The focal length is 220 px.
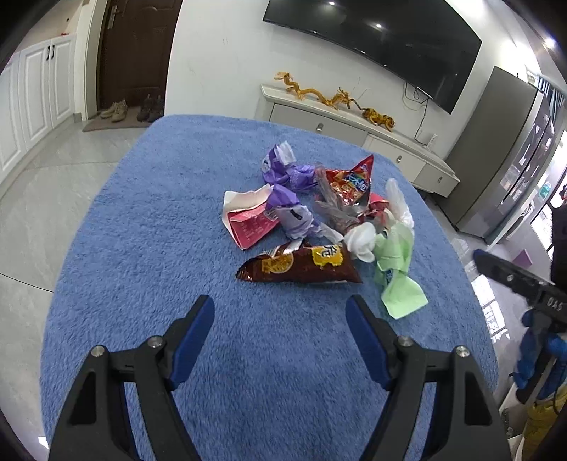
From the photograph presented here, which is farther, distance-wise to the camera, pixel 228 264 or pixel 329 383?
pixel 228 264

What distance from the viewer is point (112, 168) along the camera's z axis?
0.896m

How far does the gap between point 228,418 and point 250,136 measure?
0.407 meters

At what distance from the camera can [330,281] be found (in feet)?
0.644

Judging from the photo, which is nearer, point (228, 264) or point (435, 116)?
point (228, 264)

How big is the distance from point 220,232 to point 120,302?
0.119 meters

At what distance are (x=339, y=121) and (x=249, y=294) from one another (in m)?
1.159

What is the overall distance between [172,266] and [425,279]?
1.020 ft

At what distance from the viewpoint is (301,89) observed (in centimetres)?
111.2

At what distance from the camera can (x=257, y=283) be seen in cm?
18.7

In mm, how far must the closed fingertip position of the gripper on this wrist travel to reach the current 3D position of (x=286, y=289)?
62

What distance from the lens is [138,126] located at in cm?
121.0

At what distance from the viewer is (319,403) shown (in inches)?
5.11

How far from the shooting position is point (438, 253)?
0.306 metres

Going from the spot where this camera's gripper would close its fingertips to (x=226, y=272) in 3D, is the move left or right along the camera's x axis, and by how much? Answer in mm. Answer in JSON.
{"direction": "left", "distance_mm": 47}

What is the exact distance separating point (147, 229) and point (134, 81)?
2.080 metres

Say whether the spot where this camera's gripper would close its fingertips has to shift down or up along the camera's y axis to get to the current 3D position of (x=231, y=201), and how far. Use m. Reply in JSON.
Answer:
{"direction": "up", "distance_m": 0.070}

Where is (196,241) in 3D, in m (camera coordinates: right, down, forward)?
(-0.080, 0.002, 0.199)

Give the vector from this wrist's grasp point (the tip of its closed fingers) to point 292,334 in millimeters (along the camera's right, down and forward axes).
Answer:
(10, 43, 34)

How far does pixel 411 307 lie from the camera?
0.603 feet

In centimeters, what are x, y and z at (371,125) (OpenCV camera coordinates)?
(57.4, -71.6, 115.1)

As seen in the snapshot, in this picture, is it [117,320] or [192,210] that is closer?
[117,320]

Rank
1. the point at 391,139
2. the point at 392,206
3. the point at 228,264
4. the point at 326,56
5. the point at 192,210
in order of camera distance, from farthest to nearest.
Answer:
the point at 391,139 > the point at 326,56 > the point at 392,206 > the point at 192,210 > the point at 228,264

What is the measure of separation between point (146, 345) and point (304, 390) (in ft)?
0.402

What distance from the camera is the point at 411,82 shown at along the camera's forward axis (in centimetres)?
100.6

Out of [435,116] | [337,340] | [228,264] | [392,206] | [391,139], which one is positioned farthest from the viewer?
[435,116]

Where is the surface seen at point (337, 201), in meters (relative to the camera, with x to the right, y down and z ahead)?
(0.071, -0.046, 0.261)
